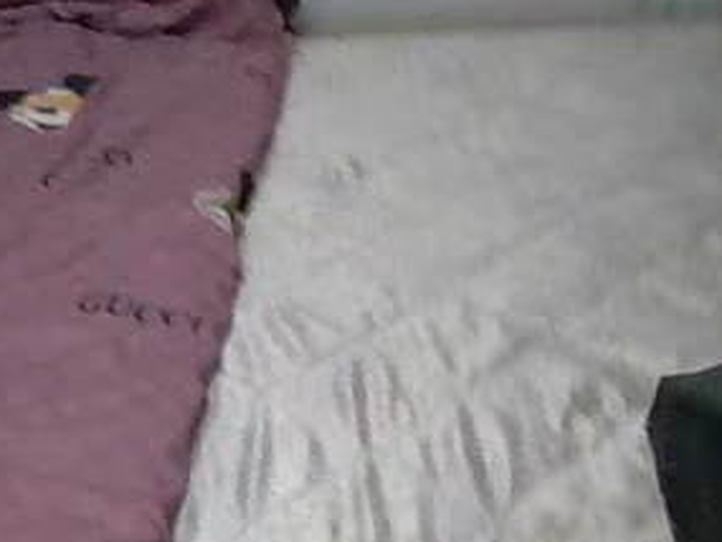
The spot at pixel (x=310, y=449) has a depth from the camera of 66.1 cm.
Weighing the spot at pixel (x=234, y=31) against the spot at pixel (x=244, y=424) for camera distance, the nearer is the spot at pixel (x=244, y=424).
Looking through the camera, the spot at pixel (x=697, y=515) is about 9.8 cm away.
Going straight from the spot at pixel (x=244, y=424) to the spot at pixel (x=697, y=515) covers 59.8 cm.
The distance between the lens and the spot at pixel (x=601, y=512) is 61.4 cm.
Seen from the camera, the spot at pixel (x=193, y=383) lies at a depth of 69.5 cm.
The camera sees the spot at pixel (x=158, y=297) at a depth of 77.2 cm.
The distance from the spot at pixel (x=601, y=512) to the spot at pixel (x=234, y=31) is 78.0 cm.
